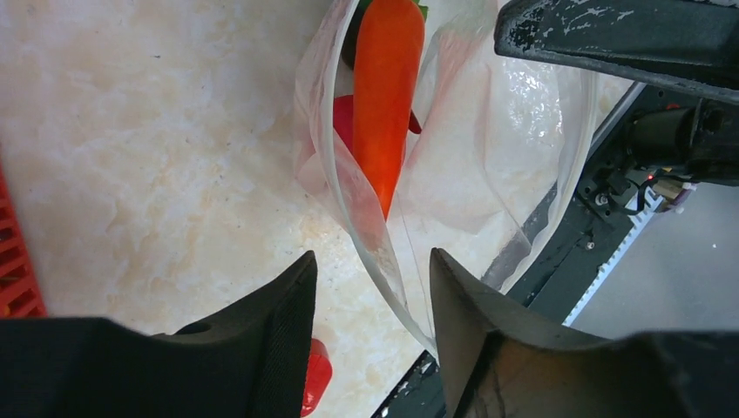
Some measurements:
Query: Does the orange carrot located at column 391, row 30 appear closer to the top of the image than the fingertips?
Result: yes
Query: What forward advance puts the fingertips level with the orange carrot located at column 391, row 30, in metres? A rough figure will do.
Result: about 0.15 m
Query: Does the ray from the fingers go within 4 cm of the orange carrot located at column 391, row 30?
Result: yes
